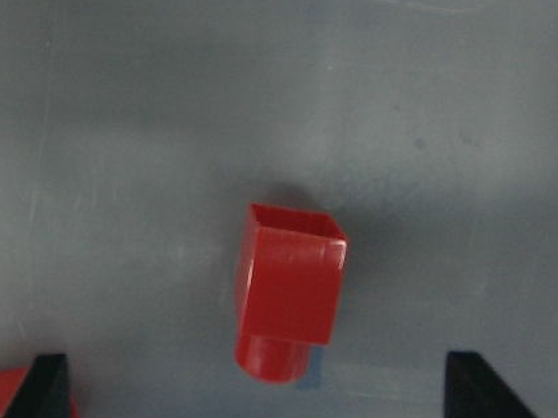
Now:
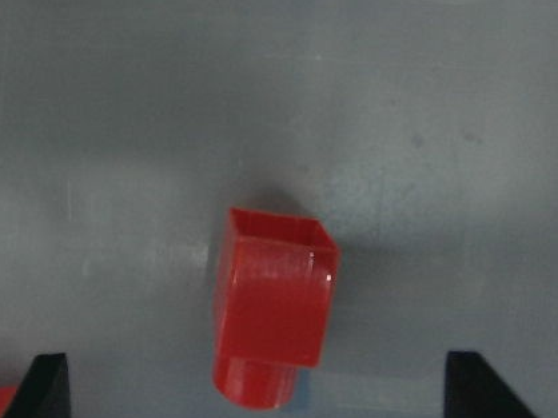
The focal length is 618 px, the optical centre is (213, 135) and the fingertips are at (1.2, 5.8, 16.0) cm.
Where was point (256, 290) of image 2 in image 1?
[275, 274]
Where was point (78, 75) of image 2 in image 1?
[111, 82]
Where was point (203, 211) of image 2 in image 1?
[224, 207]
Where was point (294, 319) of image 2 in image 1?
[308, 301]
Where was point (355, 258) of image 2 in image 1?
[362, 251]
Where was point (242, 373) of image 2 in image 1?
[261, 349]
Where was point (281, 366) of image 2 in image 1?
[296, 343]
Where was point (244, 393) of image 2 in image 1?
[263, 368]
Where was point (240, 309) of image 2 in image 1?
[260, 291]
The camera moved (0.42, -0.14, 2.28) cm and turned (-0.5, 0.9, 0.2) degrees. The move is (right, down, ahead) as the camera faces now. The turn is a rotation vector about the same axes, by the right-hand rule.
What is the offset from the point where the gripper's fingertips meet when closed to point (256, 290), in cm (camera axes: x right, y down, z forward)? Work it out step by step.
Same point in image 1: (275, 274)
Lens distortion: small
Without the rotation = (275, 274) rotated by (0.5, -0.9, -0.2) degrees = (266, 268)
Disparity in y = 268 - 290 = -22 px
Pixels from centre = 268 - 135 = 133 px
Depth = (focal length * move down - pixels from centre * move ahead) / disparity = (618 * (-0.14) - 133 * 2.28) / (-22) = (-86.52 - 303.24) / (-22) = -389.76 / (-22) = 17.7 cm
Right of the camera = (x - centre x) * depth / focal length = (256 - 213) * 17.7 / 618 = 1.2 cm
Down from the camera = (y - centre y) * depth / focal length = (290 - 135) * 17.7 / 618 = 4.4 cm
From the fingertips = (right, down, depth) - fingertips = (1.2, 4.4, 17.7) - (1.2, 5.8, 16.0) = (0.0, -1.4, 1.7) cm
If I closed now, would that point be between the fingertips? no
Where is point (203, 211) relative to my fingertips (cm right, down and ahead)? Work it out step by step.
Same point in image 1: (224, 207)
Lens distortion: small, but the shift is too small to rely on once the turn is undone
Depth ~ 21.3 cm
Right of the camera = (x - centre x) * depth / focal length = (203 - 213) * 21.3 / 618 = -0.3 cm
Down from the camera = (y - centre y) * depth / focal length = (211 - 135) * 21.3 / 618 = 2.6 cm
From the fingertips = (right, down, depth) - fingertips = (-0.3, 2.6, 21.3) - (1.2, 5.8, 16.0) = (-1.5, -3.2, 5.3) cm
If I closed now, would that point be between the fingertips? no
